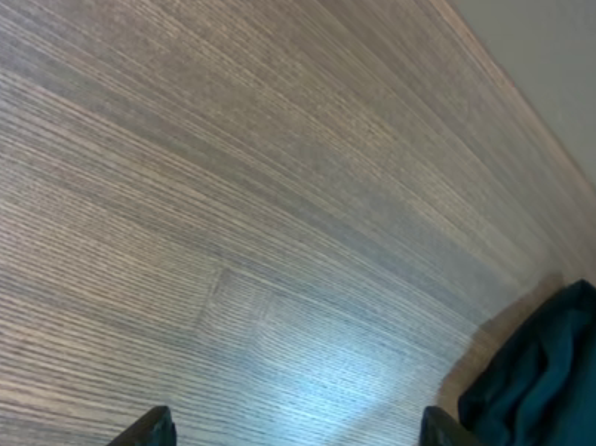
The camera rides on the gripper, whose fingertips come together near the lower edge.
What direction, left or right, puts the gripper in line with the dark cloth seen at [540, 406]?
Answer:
Looks like right.
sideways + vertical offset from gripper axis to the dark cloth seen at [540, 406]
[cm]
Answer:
Go 21.7 cm right and 23.9 cm down.
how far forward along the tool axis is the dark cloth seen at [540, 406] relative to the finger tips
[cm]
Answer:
26.2 cm from the fingertips.
